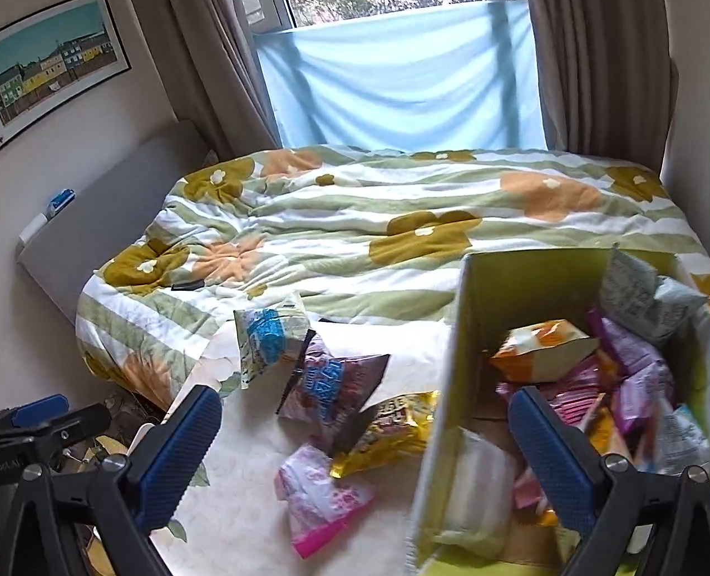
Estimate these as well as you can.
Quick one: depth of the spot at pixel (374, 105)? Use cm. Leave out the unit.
141
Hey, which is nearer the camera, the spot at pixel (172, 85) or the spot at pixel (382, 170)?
spot at pixel (382, 170)
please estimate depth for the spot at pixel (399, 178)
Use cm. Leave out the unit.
109
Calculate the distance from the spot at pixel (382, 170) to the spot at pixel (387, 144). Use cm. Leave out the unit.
46
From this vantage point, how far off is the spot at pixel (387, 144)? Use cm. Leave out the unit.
152
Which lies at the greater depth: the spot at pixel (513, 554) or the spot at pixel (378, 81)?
spot at pixel (378, 81)
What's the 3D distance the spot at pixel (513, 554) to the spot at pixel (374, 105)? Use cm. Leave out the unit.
161
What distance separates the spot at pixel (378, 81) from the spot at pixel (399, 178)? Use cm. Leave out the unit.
61
